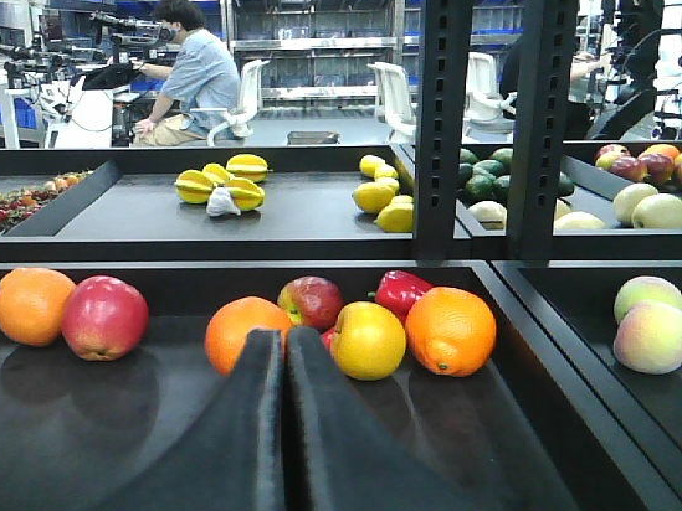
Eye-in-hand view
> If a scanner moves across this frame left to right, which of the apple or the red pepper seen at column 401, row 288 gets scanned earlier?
the apple
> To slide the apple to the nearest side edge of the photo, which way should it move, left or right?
left
